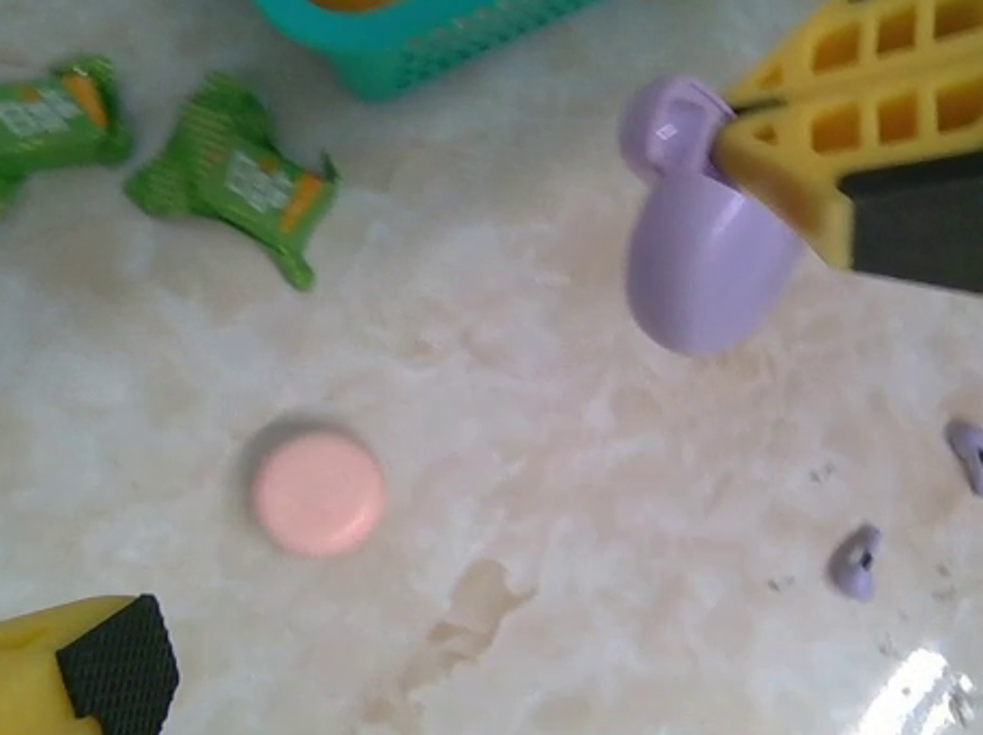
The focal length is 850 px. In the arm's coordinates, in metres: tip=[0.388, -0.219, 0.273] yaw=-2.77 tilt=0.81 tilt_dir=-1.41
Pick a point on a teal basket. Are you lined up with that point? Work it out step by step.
Teal basket: pixel (474, 9)
Going straight down, the gripper lands at: (448, 637)
Error right in the picture ≈ -0.009 m, after correcting for the viewing angle (in raw pixels, the point is right of the landing spot)
Error up in the picture ≈ 0.208 m
Picture right, in the arm's axes = (cos(yaw), sin(yaw)) = (cos(-2.77), sin(-2.77)) = (-0.932, -0.363)
Picture up, in the arm's axes = (-sin(yaw), cos(yaw)) = (0.363, -0.932)
Move = error right × picture right + error up × picture up = -0.009 × (-0.932, -0.363) + 0.208 × (0.363, -0.932) = (0.084, -0.191) m
Target = tip + move = (0.388, -0.219) + (0.084, -0.191) = (0.472, -0.410) m
Distance to move = √(0.084² + (-0.191)²) = 0.209 m
Lined up (within 0.02 m)? 0.209 ≥ 0.02, so no
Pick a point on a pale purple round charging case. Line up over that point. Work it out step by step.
Pale purple round charging case: pixel (713, 254)
Going straight down, the gripper lands at: (448, 637)
Error right in the picture ≈ 0.030 m
Error up in the picture ≈ 0.066 m
Picture right, in the arm's axes = (cos(yaw), sin(yaw)) = (cos(-2.77), sin(-2.77)) = (-0.932, -0.363)
Picture up, in the arm's axes = (-sin(yaw), cos(yaw)) = (0.363, -0.932)
Move = error right × picture right + error up × picture up = 0.030 × (-0.932, -0.363) + 0.066 × (0.363, -0.932) = (-0.004, -0.072) m
Target = tip + move = (0.388, -0.219) + (-0.004, -0.072) = (0.384, -0.291) m
Distance to move = √((-0.004)² + (-0.072)²) = 0.072 m
Already lined up (within 0.02 m)? 0.072 ≥ 0.02, so no
